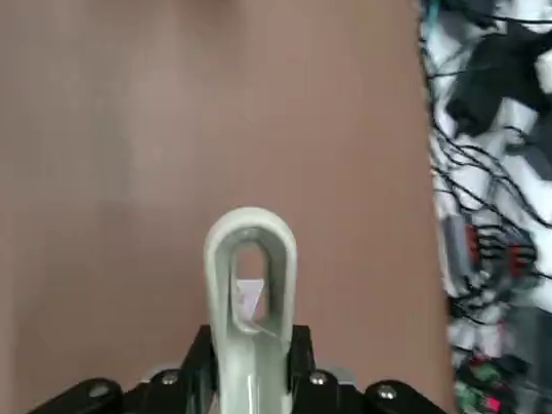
* **the surface at (18, 199) depth estimate (meters):** 0.38
* **depth of the surface at (53, 47) (meters):** 0.41
* **range offset the surface at (455, 27) behind the surface at (312, 111) (meters):** 0.15
* **deeper of the surface at (451, 63) and the surface at (18, 174):** surface at (451, 63)
* **the surface at (355, 219) distance from viewpoint (meters):** 0.53
* **straight-line distance the surface at (451, 63) to the surface at (312, 111) (meters):** 0.29
